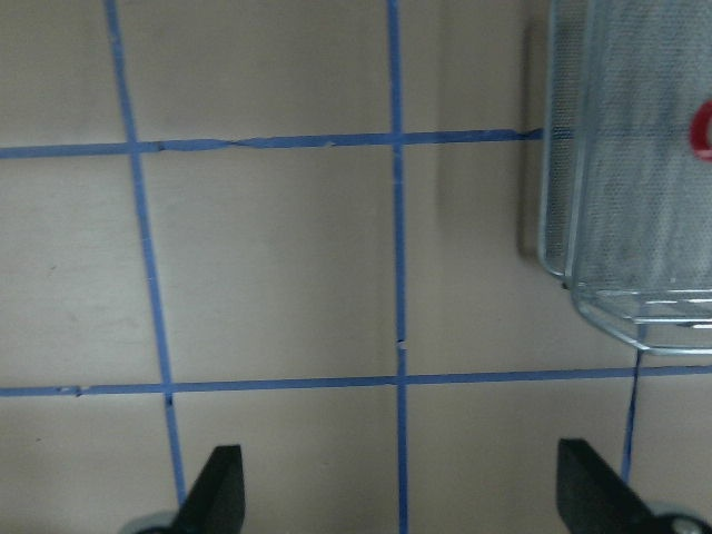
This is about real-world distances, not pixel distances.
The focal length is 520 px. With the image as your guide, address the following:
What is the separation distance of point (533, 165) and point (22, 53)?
18.12 inches

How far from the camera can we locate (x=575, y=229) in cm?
48.2

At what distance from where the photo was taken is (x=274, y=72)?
451mm

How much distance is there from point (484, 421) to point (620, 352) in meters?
0.153

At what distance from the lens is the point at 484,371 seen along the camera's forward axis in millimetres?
526

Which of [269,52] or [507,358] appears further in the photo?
[507,358]

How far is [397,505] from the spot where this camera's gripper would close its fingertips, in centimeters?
45.6

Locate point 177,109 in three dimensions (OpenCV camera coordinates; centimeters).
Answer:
(-16.0, -13.9, 45.8)

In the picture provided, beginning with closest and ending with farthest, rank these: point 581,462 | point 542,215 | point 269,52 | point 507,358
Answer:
point 581,462
point 269,52
point 542,215
point 507,358

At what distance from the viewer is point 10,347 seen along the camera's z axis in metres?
0.515

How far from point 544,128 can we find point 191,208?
329mm

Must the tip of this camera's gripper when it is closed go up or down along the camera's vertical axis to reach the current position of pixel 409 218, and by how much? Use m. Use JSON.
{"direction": "up", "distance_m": 0.103}

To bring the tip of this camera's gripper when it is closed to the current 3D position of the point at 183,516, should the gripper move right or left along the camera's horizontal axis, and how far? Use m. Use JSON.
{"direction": "left", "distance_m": 0.049}

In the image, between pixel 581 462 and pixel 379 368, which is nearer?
pixel 581 462

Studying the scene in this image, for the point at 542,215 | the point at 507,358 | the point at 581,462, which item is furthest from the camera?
the point at 507,358

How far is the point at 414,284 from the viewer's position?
0.501 m

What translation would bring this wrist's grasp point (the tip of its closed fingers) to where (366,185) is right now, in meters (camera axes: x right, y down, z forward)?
(-0.004, -0.133, 0.316)

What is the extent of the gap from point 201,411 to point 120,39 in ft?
1.178

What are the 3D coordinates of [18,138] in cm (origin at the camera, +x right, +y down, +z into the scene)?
(-30.6, -11.6, 46.3)

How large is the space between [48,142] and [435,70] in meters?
0.351

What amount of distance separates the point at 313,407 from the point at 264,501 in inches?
5.00

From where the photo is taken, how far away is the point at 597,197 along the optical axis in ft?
1.559

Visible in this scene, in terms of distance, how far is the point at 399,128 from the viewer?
464 mm

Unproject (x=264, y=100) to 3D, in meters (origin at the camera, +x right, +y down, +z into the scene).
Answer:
(-0.083, -0.147, 0.456)

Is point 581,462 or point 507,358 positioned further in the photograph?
point 507,358

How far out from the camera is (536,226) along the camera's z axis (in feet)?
1.598

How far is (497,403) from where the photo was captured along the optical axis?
535 millimetres
